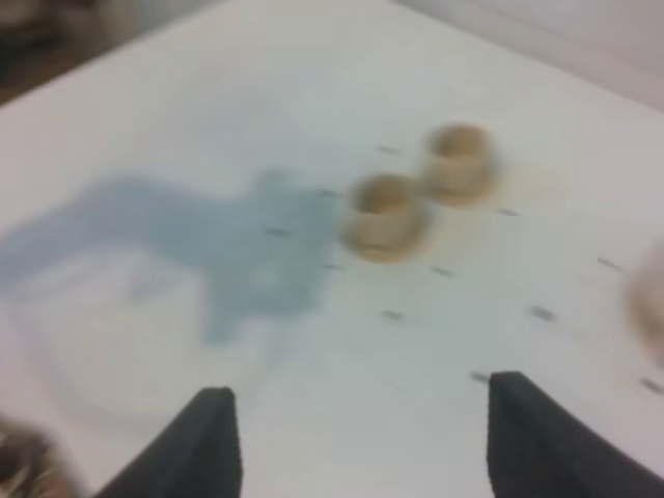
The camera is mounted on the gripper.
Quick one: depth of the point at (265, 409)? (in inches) 17.3
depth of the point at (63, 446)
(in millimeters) 439
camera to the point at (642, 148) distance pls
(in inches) 22.6
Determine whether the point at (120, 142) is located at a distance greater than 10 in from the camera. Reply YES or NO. YES
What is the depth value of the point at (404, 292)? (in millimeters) 496
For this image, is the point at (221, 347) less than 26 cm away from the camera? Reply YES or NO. NO
